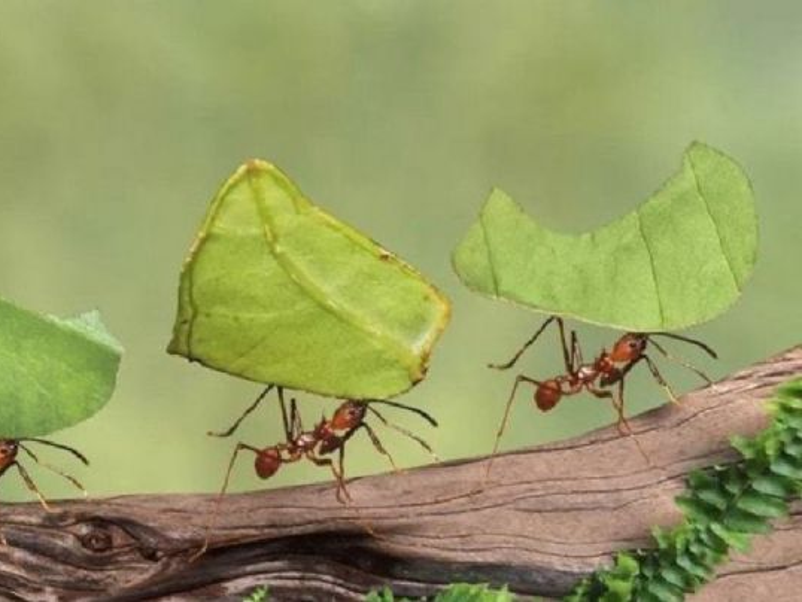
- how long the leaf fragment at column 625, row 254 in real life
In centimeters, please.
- approx. 1.8 centimetres
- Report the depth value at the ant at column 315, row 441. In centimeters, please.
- approx. 12.3 centimetres
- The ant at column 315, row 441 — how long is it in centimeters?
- approx. 1.2 centimetres
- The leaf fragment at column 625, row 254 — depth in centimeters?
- approx. 12.6 centimetres
